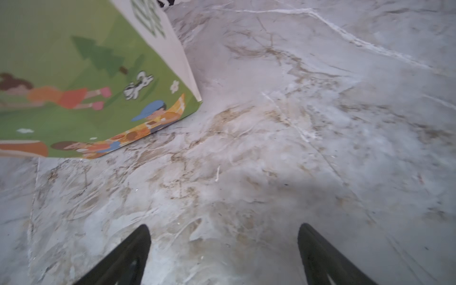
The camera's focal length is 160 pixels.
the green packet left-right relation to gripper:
left
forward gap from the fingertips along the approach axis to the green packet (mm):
76
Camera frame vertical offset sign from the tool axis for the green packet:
up
